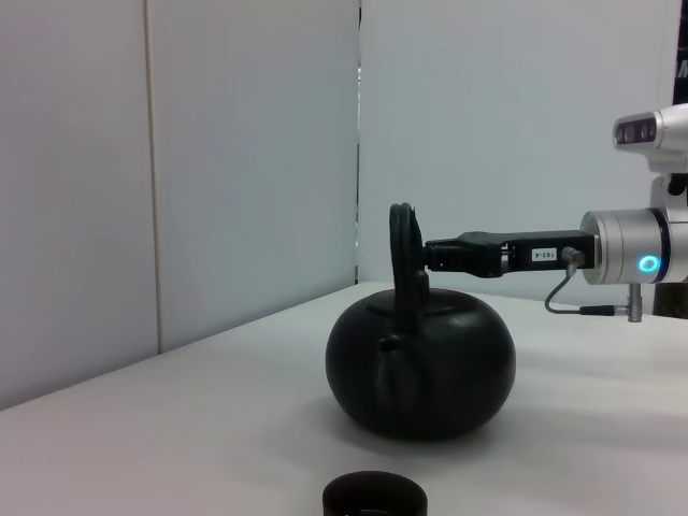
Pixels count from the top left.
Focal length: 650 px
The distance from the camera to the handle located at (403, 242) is 16 inches.
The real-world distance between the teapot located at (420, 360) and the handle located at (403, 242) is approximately 3 inches.
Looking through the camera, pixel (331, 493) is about 13 inches away.
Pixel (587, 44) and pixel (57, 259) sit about 25 inches from each other.
